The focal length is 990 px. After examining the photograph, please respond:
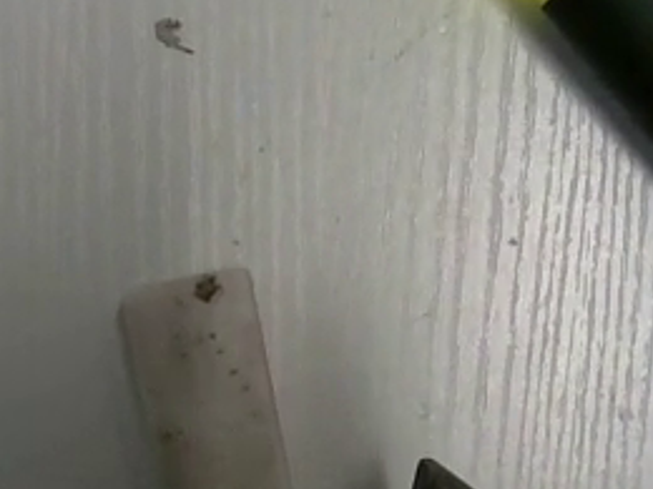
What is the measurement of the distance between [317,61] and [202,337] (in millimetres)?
50

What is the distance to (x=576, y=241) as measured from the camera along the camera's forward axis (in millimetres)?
167

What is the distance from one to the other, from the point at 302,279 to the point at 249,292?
0.042 ft

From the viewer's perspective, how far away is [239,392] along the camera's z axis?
0.504ft

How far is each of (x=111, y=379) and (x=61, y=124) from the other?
0.044 metres

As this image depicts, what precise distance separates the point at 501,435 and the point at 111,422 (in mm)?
66

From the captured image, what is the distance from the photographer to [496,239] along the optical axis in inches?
6.55

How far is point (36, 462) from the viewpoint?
16.3 centimetres

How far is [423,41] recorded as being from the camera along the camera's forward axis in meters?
0.168

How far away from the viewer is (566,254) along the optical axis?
0.166 meters

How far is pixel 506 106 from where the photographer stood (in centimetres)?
16.7

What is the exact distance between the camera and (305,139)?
6.56 inches

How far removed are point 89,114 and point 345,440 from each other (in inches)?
2.74

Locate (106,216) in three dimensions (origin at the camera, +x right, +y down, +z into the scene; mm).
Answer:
(-37, -5, 165)

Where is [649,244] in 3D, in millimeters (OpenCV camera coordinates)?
(52, 0, 167)

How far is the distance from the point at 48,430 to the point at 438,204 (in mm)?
76

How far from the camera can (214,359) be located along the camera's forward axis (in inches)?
6.04

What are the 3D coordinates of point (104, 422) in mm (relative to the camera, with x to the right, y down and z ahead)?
(-38, 30, 163)
